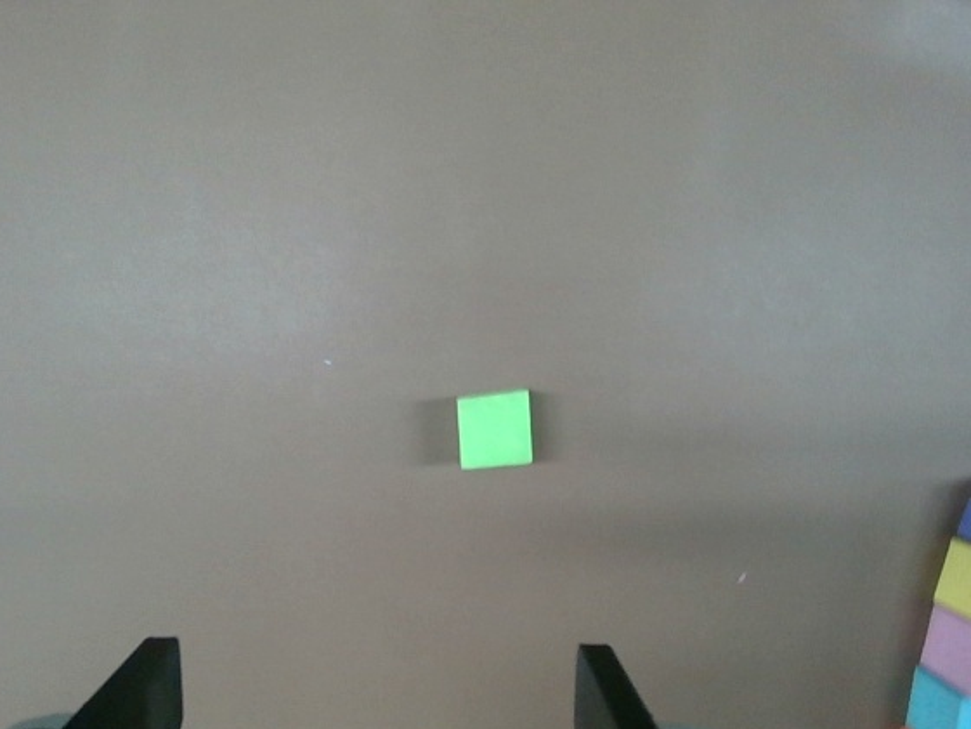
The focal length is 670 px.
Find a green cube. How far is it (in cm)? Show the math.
Pixel: (495, 420)
Edges: (493, 394), (496, 465)
Apparent size = sqrt((496 - 493)^2 + (465 - 394)^2) = 71 px
Real size: about 5.9 cm
Depth = focal length * real size / apparent size = 670 * 5.9 / 71 = 55.7 cm
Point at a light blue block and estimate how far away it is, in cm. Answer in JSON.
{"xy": [938, 719], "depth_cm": 61.6}
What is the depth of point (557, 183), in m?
0.60
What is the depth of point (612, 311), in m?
0.61
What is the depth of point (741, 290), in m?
0.60
